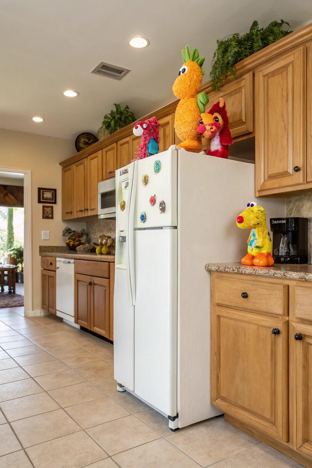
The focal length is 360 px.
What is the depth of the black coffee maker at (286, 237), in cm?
221.9
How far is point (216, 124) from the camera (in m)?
2.23
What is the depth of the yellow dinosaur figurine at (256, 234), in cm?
201.6
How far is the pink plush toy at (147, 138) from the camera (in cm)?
235.4
